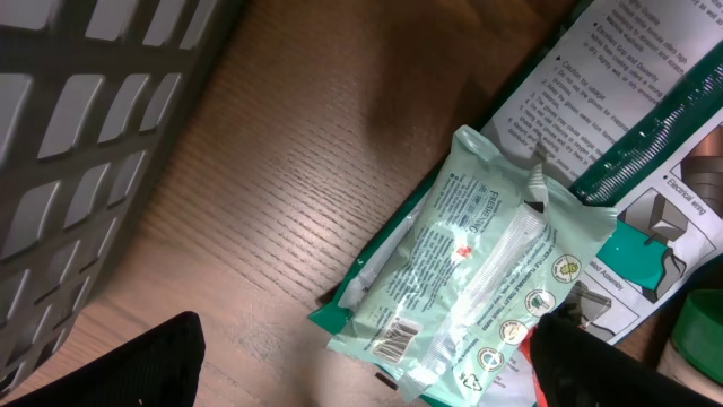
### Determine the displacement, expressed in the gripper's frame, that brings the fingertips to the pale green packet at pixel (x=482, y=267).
54 millimeters right; 26 millimeters down; 65 millimeters forward

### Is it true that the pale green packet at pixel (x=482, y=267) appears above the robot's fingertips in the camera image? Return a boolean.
True

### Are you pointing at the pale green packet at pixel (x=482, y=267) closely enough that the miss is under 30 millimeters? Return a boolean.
False

